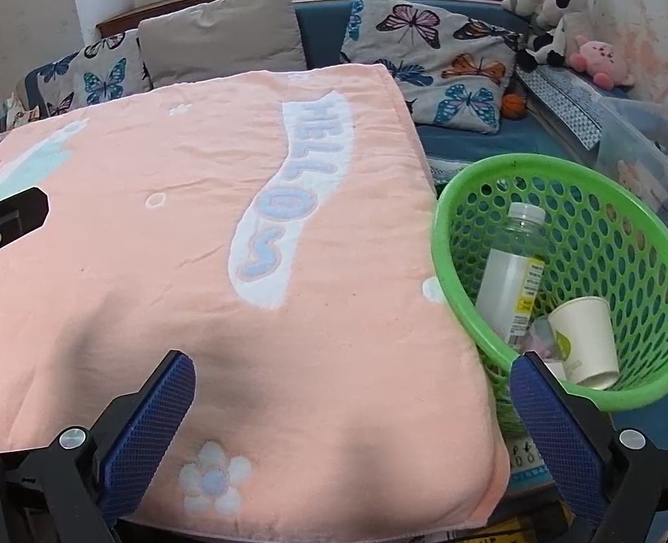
The surface at (259, 327) is how far from the white paper cup @ (584, 343)?
0.30 meters.
Tell me the distance from the viewpoint to the surface at (552, 525).
0.30 meters.
Compute the depth of the white paper cup @ (584, 343) in camera coordinates.
0.32 meters.
